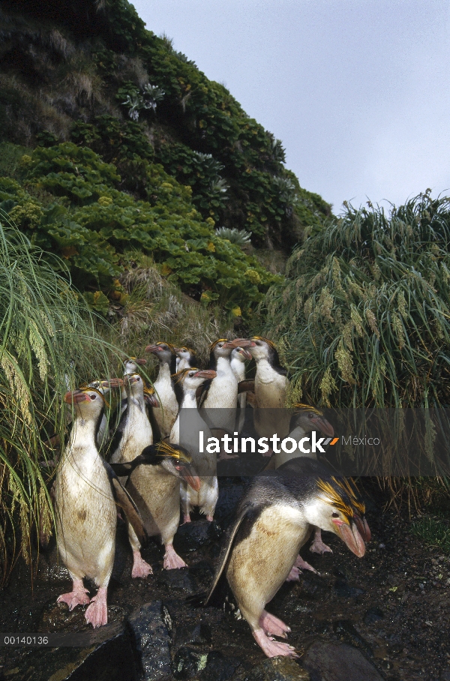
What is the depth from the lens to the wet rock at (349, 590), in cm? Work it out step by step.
Edge pixels: (334, 582), (363, 593)
Real size across the line of sight: about 16.2 cm
Size in the image = sqrt((363 - 334)^2 + (593 - 582)^2) = 31 px
Focal length: about 500 px
Depth = focal length * real size / size in the image = 500 * 16.2 / 31 = 261.3 cm
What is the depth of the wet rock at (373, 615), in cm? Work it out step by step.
Edge pixels: (364, 615), (384, 615)
Real size across the line of sight: about 9.5 cm
Size in the image = 384 - 364 = 20 px
Depth = focal length * real size / size in the image = 500 * 9.5 / 20 = 237.5 cm
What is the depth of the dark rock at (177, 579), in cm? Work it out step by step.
Edge pixels: (157, 581), (195, 581)
Real size across the line of sight: about 20.1 cm
Size in the image = 195 - 157 = 38 px
Depth = focal length * real size / size in the image = 500 * 20.1 / 38 = 264.5 cm
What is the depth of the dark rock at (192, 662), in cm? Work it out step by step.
Edge pixels: (173, 662), (207, 662)
Real size across the line of sight: about 14.2 cm
Size in the image = 207 - 173 = 34 px
Depth = focal length * real size / size in the image = 500 * 14.2 / 34 = 208.8 cm
